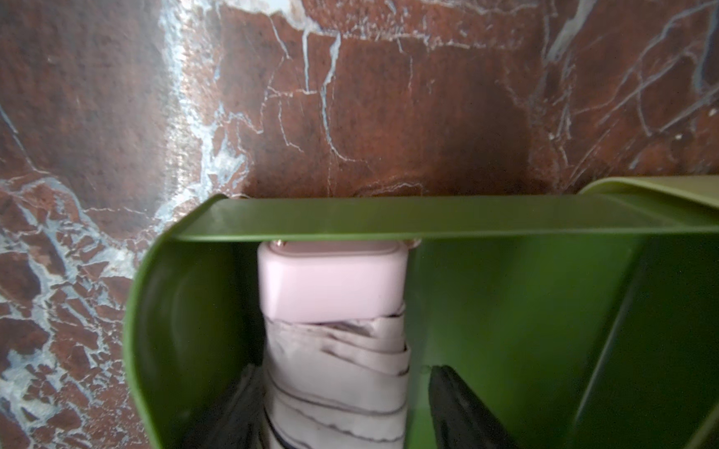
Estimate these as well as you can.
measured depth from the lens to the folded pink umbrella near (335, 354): 9.6 centimeters
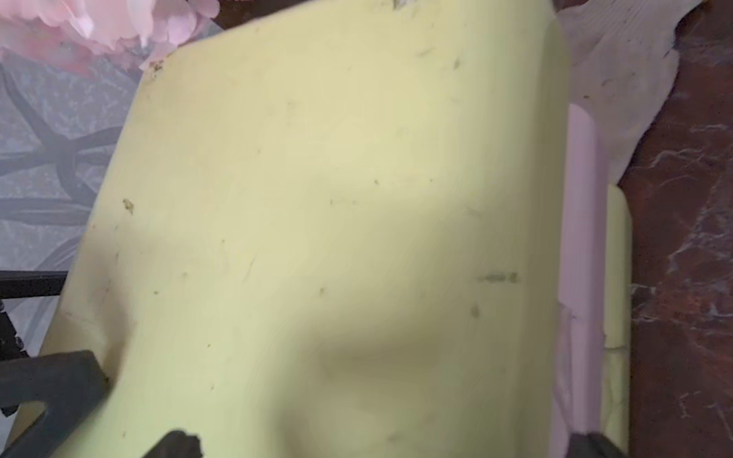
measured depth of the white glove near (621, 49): 32.3 centimeters
